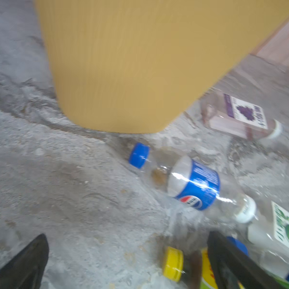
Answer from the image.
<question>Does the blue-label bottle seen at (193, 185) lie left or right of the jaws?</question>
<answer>right</answer>
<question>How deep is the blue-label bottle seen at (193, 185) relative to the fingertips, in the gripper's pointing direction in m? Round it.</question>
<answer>around 0.09 metres</answer>
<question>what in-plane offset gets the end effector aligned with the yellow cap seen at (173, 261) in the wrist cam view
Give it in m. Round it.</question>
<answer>0.05 metres right, 0.10 metres down</answer>
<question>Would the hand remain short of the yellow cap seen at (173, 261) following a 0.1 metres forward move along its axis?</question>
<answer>no</answer>
